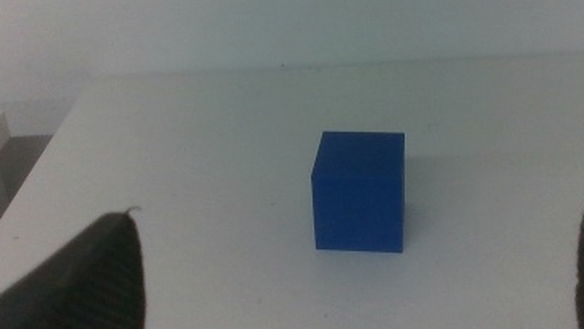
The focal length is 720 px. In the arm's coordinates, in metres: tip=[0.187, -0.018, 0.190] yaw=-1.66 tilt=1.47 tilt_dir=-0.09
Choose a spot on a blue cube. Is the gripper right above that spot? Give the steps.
Blue cube: pixel (359, 159)
Spot straight below the gripper: below the picture
Error right in the picture ≈ 0.009 m
Error up in the picture ≈ 0.250 m
Picture right, in the arm's axes = (cos(yaw), sin(yaw)) = (cos(-1.66), sin(-1.66)) = (-0.089, -0.996)
Picture up, in the arm's axes = (-sin(yaw), cos(yaw)) = (0.996, -0.089)
Move = error right × picture right + error up × picture up = 0.009 × (-0.089, -0.996) + 0.250 × (0.996, -0.089) = (0.248, -0.031) m
New position = tip + move = (0.187, -0.018) + (0.248, -0.031) = (0.435, -0.049) m
Distance to move = √(0.248² + (-0.031)²) = 0.250 m
Lined up (within 0.02 m)? 0.250 ≥ 0.02, so no
